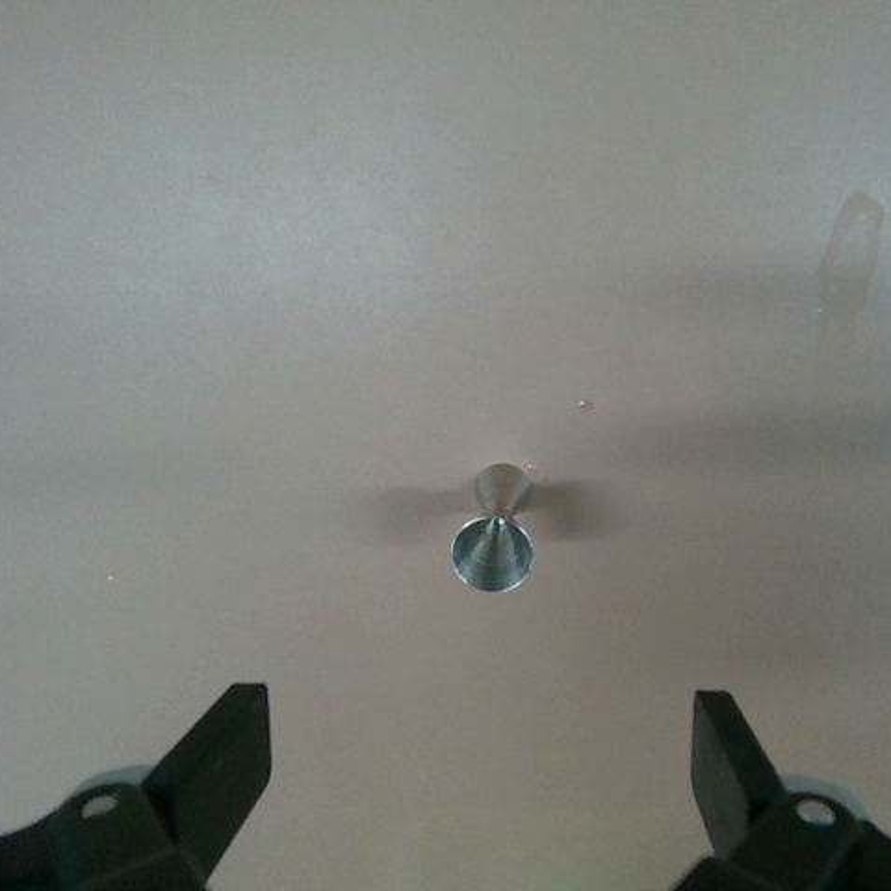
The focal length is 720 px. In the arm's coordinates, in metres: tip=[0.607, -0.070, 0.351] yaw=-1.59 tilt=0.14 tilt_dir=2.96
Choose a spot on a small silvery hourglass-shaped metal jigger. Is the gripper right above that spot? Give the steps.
Small silvery hourglass-shaped metal jigger: at (490, 552)
Spot straight below the gripper: (524, 424)
Error right in the picture ≈ -0.019 m
Error up in the picture ≈ -0.059 m
Picture right, in the arm's axes = (cos(yaw), sin(yaw)) = (cos(-1.59), sin(-1.59)) = (-0.019, -1.000)
Picture up, in the arm's axes = (-sin(yaw), cos(yaw)) = (1.000, -0.019)
Move = error right × picture right + error up × picture up = -0.019 × (-0.019, -1.000) + (-0.059) × (1.000, -0.019) = (-0.059, 0.020) m
New position = tip + move = (0.607, -0.070) + (-0.059, 0.020) = (0.548, -0.050) m
Length of the move = √((-0.059)² + 0.020²) = 0.062 m
Lined up (within 0.02 m)? 0.062 ≥ 0.02, so no
